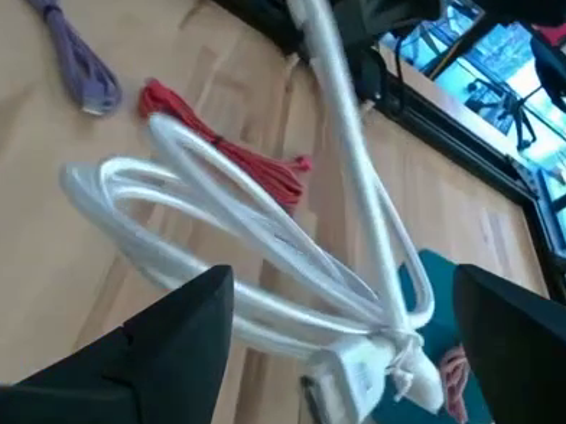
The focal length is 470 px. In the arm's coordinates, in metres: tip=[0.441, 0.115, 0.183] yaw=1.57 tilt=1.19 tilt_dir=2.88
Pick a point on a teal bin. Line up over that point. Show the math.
Teal bin: pixel (402, 417)
Going straight down, the gripper lands: below the image
Error right in the image ≈ 0.167 m
Error up in the image ≈ 0.046 m
Image right, in the arm's axes = (cos(yaw), sin(yaw)) = (cos(1.57), sin(1.57)) = (0.001, 1.000)
Image up, in the arm's axes = (-sin(yaw), cos(yaw)) = (-1.000, 0.001)
Move = error right * image right + error up * image up = 0.167 * (0.001, 1.000) + 0.046 * (-1.000, 0.001) = (-0.046, 0.167) m
New position = tip + move = (0.441, 0.115) + (-0.046, 0.167) = (0.395, 0.282) m
Length of the move = sqrt((-0.046)^2 + 0.167^2) = 0.173 m
Lined up before the move (within 0.02 m)? 0.173 >= 0.02, so no
